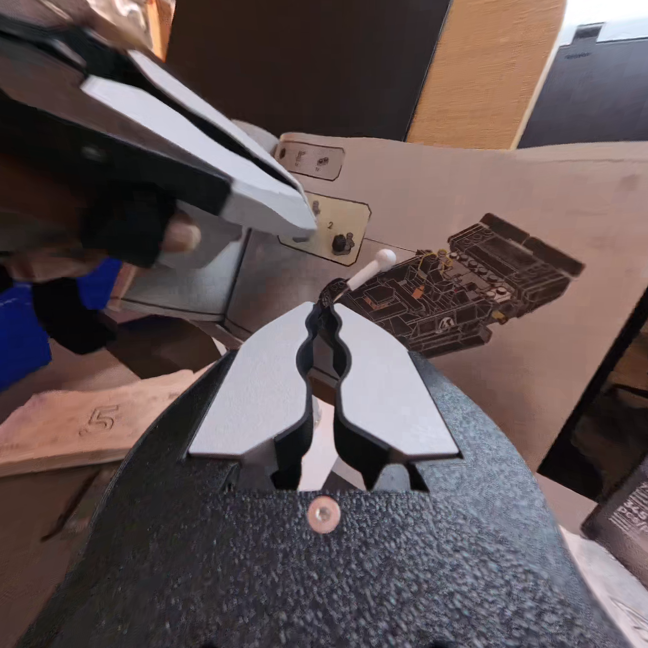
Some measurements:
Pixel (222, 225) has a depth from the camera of 11.4 centimetres.
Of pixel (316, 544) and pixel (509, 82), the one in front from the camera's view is pixel (316, 544).
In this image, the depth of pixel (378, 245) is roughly 13.8 centimetres.
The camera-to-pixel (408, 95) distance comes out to 15.2 centimetres.
